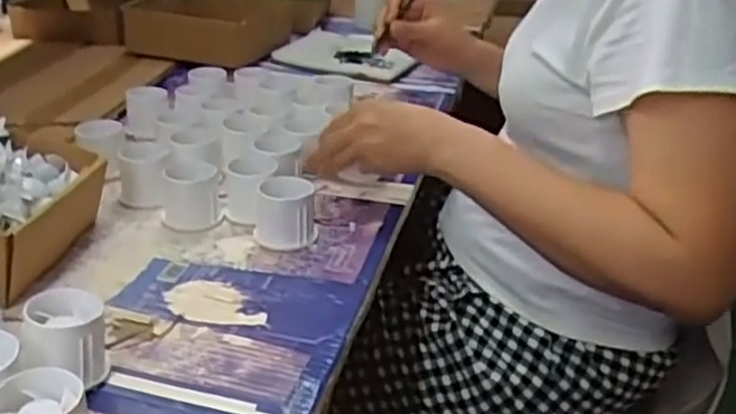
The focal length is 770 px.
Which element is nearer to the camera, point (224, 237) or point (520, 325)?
point (224, 237)

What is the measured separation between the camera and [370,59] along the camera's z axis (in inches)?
45.24

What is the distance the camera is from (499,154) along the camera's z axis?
0.69 m

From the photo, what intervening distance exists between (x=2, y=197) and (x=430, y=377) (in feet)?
1.48

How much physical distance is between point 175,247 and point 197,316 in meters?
0.12

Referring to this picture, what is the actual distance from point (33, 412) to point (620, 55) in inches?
19.96

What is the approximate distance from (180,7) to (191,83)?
0.42 metres

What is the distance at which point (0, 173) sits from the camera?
67.0cm

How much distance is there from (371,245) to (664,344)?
0.33 meters

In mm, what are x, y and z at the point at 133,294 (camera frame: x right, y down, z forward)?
(-189, 71, 603)

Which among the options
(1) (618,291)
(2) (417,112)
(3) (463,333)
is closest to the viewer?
(1) (618,291)

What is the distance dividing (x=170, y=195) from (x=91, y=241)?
89 millimetres

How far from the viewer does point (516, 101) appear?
29.90 inches

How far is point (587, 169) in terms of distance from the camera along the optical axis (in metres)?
0.73

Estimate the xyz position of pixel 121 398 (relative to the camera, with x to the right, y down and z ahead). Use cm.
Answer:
(-16.2, 12.6, 48.8)

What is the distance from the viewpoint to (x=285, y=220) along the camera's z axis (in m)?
0.67

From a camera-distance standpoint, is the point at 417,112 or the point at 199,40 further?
the point at 199,40

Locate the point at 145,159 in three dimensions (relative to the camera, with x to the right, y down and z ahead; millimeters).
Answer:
(-218, -47, 732)

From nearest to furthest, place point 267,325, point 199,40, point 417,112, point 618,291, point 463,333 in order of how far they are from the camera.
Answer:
point 267,325, point 618,291, point 417,112, point 463,333, point 199,40

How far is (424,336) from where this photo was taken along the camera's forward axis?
811mm

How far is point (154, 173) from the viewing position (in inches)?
28.99

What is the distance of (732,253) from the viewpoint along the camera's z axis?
0.62 meters

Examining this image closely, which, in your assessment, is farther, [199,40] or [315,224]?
[199,40]
